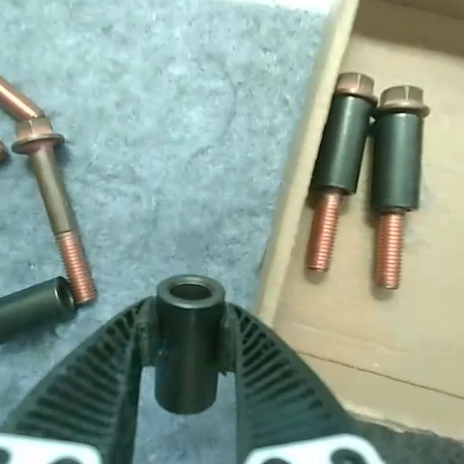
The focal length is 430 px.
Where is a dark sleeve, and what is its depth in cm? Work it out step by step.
Location: (186, 362)
Edges: (182, 414), (192, 275)
Apparent size = √((192 - 182)² + (414 - 275)²) = 139 px
Real size ≈ 3.8 cm
Depth = focal length × real size / apparent size = 430 × 3.8 / 139 = 11.8 cm
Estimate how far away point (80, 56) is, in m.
0.188
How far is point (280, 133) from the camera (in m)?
0.182
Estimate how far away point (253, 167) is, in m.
0.182
